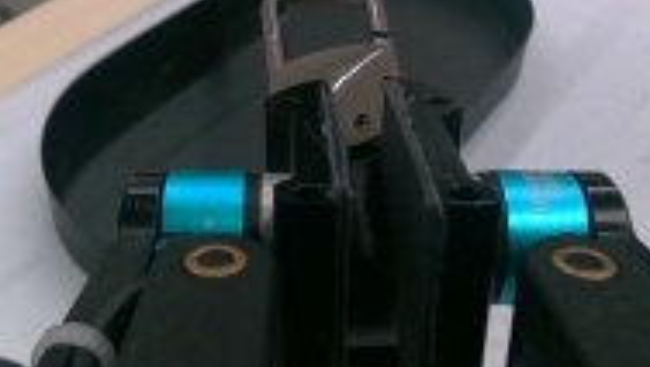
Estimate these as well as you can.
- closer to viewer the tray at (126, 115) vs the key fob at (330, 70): key fob
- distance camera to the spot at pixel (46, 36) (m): 0.440
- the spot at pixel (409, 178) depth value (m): 0.091
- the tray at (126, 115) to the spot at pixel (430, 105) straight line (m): 0.281
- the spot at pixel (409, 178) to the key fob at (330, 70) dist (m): 0.029
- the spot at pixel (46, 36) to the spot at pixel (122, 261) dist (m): 0.396
